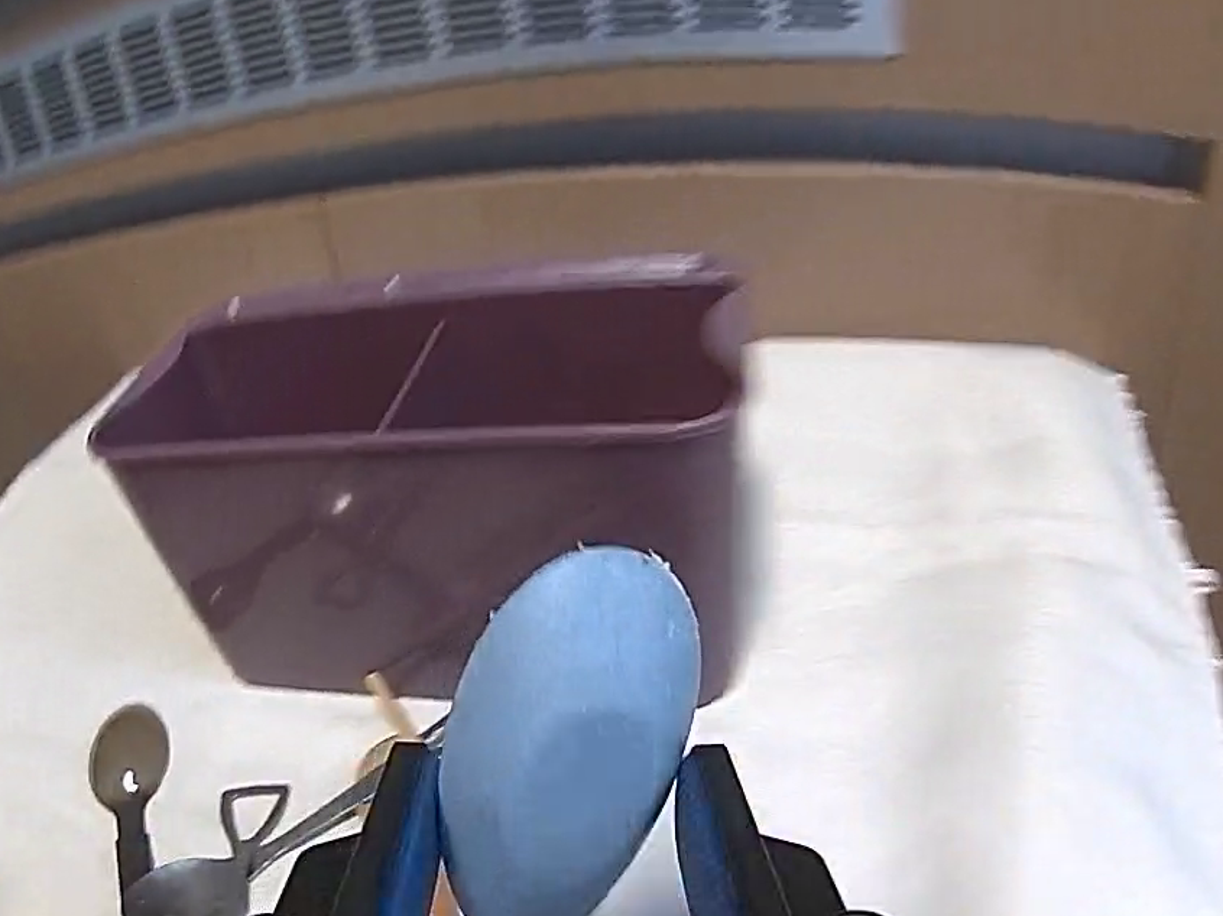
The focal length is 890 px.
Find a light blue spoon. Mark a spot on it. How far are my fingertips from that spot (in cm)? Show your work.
Where the fingertips would meet: pixel (562, 783), depth ≈ 12.9 cm
Light blue spoon: pixel (573, 707), depth ≈ 10.3 cm
Ahead = object depth - fingertip depth = 10.3 - 12.9 = -2.6 cm
Right of the fingertips ≈ 0.1 cm
Down from the fingertips ≈ -1.7 cm
Distance = √(ahead² + right² + down²) = √((-2.6)² + 0.1² + (-1.7)²) = 3.1 cm
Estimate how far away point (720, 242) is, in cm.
39.4
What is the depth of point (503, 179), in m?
0.402
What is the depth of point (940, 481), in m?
0.306
